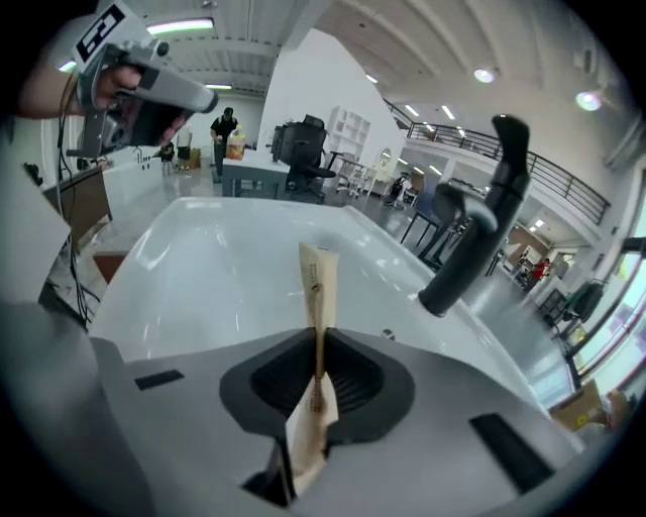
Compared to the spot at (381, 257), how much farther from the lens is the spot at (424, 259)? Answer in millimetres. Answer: 1134 mm
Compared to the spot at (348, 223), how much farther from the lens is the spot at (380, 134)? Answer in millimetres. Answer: 3146 mm
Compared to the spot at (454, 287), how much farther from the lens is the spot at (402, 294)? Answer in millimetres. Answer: 46 mm
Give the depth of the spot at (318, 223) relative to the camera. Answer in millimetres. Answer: 285 mm
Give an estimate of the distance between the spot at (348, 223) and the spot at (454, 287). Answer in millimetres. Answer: 230 mm
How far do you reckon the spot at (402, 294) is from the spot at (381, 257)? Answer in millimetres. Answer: 78 mm
